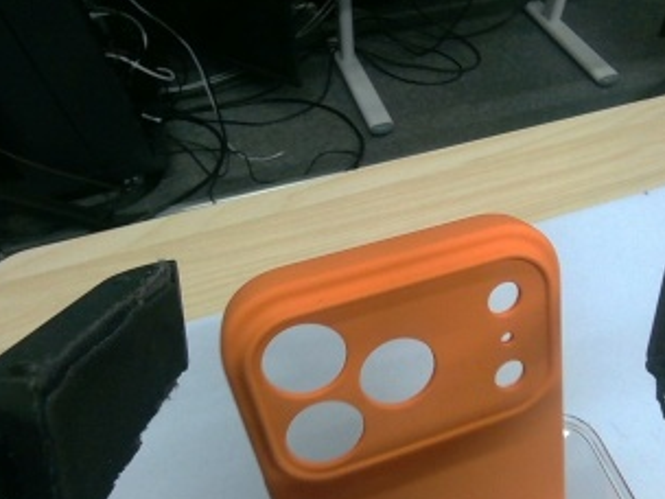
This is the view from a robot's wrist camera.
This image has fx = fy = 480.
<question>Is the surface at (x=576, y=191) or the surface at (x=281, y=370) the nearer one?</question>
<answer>the surface at (x=281, y=370)</answer>
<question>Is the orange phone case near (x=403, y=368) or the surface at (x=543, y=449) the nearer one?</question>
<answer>the surface at (x=543, y=449)</answer>
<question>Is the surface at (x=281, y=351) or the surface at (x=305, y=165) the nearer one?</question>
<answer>the surface at (x=281, y=351)</answer>
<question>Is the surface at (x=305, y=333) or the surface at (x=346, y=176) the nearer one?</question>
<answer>the surface at (x=305, y=333)</answer>
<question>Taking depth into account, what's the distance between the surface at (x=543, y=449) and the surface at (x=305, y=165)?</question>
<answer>roughly 48.8 in</answer>
